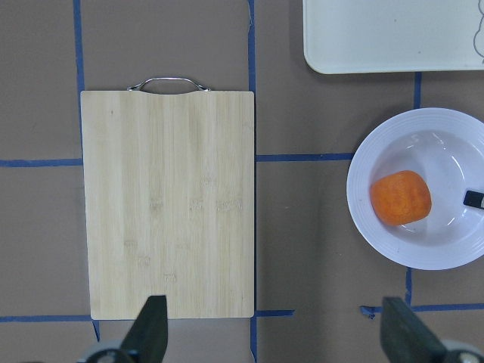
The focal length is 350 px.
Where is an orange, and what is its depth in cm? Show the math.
Position in the image: (401, 194)
Opposite edges: (373, 207), (428, 189)
Span in the image = sqrt((428 - 373)^2 + (207 - 189)^2) = 58 px
True span ≈ 8.4 cm
Depth = focal length * true span / span in the image = 350 * 8.4 / 58 = 50.7 cm
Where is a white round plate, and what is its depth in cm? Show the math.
Position in the image: (435, 143)
Opposite edges: (415, 110), (415, 268)
Span in the image = 268 - 110 = 158 px
True span ≈ 23.1 cm
Depth = focal length * true span / span in the image = 350 * 23.1 / 158 = 51.2 cm
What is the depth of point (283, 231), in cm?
53.2
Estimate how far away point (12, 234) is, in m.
0.52
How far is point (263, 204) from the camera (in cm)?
52.7
